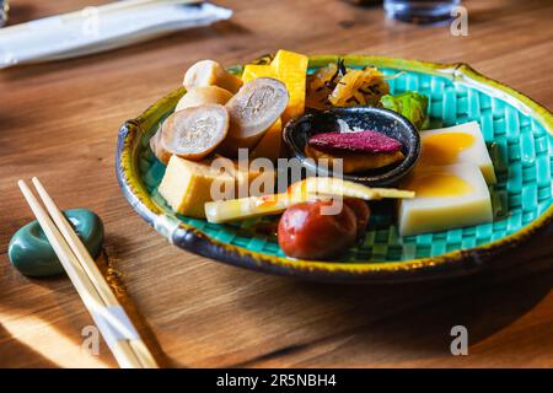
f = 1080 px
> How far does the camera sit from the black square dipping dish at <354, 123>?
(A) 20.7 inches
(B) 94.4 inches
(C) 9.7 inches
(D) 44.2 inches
(A)
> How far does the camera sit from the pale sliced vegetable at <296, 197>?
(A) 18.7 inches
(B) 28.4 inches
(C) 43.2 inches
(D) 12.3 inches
(A)
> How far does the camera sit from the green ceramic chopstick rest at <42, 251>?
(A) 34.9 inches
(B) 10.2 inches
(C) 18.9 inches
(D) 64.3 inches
(C)
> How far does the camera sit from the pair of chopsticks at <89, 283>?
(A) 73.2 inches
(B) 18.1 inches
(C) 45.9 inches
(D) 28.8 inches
(B)
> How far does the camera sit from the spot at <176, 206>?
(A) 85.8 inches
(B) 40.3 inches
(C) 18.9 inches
(C)
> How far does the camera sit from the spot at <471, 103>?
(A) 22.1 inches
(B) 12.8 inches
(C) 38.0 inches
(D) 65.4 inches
(A)
